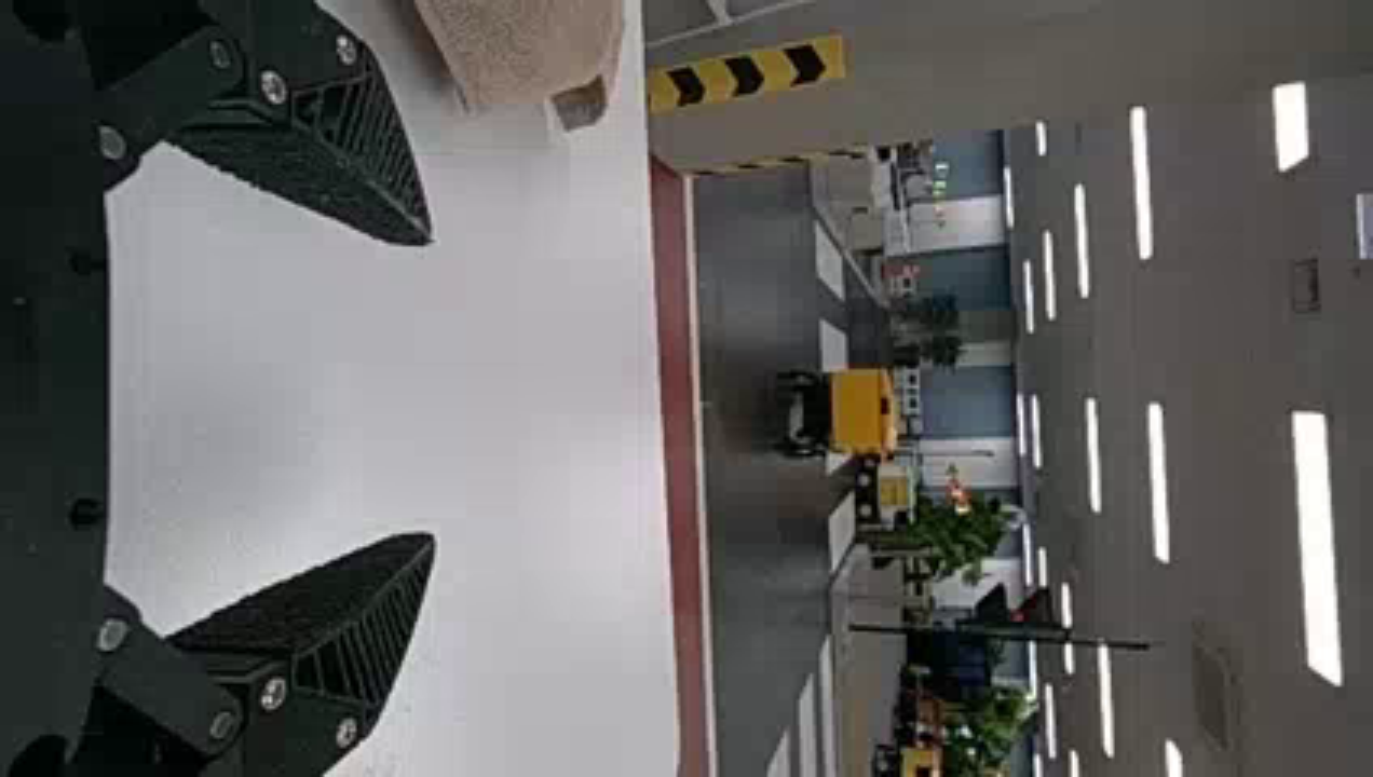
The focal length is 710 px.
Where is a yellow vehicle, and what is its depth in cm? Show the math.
Pixel: (840, 403)
Endpoints: (840, 373), (840, 451)
Size in pixels = 451 - 373 = 78 px
Real size: about 52.5 cm
Depth = focal length * real size / size in pixels = 710 * 52.5 / 78 = 477.9 cm
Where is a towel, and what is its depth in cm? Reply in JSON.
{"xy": [532, 50], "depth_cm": 29.6}
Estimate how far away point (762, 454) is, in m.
4.386
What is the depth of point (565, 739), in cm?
39.8
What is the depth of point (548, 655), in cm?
38.9
